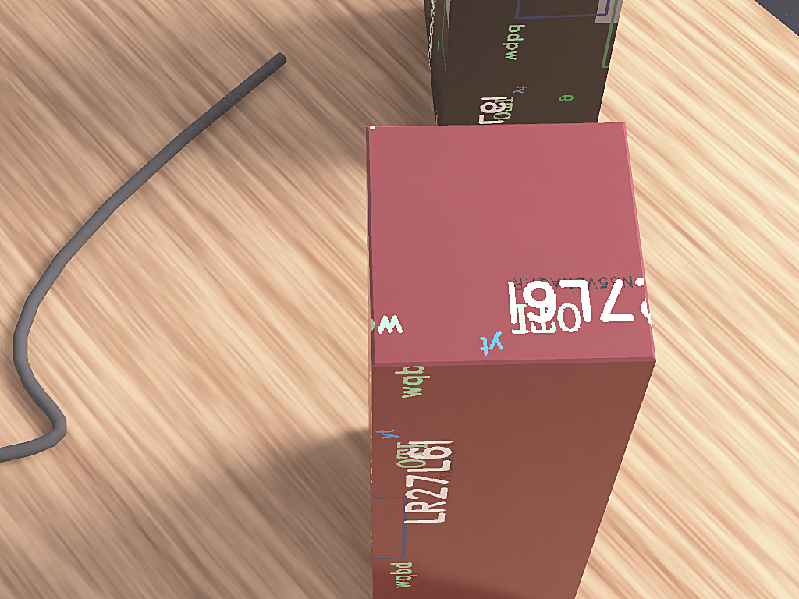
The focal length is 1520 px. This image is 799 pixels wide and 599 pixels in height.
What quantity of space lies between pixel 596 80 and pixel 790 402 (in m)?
0.143

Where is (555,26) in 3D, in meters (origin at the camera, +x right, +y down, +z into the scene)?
(0.057, -0.099, 0.556)

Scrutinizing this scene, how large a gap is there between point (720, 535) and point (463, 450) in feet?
0.570

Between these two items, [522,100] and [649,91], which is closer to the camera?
[522,100]

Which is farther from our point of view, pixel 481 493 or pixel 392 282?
pixel 481 493

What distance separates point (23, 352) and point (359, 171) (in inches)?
6.10

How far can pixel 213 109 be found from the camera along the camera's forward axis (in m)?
0.640

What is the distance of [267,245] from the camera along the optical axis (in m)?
0.613

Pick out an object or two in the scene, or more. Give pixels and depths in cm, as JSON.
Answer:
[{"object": "box", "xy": [499, 352], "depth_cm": 37.5}]

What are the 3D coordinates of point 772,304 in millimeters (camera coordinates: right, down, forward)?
(148, 2, 603)

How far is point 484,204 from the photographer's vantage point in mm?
397

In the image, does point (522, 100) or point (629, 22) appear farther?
point (629, 22)

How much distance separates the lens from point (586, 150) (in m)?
0.406

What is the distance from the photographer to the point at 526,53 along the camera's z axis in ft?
1.864

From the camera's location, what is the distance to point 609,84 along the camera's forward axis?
65.6cm

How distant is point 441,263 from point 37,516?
0.236m

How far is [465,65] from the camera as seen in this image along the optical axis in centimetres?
57.2

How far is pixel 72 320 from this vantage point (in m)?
0.595
